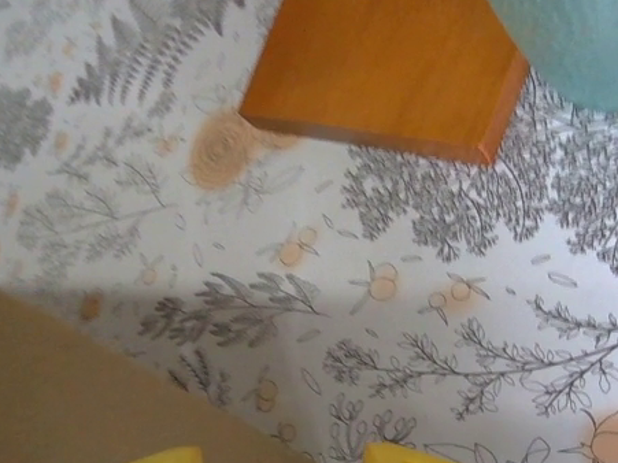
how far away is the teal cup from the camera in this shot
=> 12.6 cm
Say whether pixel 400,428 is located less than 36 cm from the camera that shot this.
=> Yes
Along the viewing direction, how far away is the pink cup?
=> Not in frame
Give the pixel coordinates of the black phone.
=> Not visible
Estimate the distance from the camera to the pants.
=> Not found
